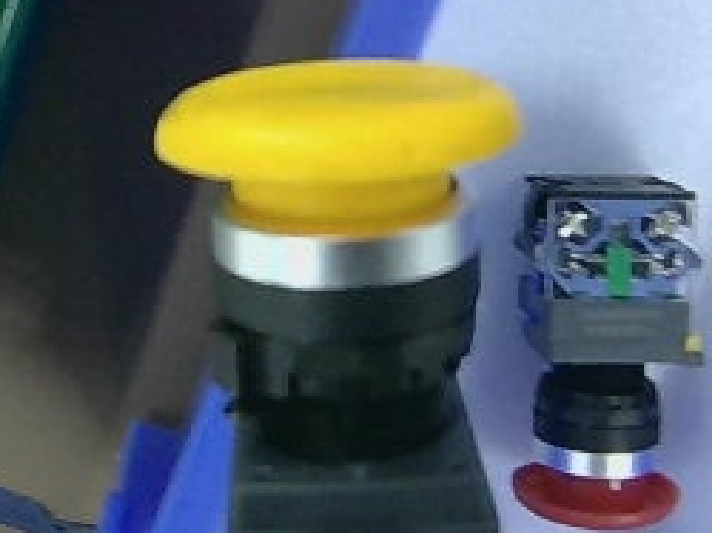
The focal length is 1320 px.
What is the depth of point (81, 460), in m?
0.36
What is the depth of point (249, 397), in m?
0.14
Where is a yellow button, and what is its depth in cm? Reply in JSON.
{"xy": [348, 146], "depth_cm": 13.7}
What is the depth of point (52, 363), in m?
0.36
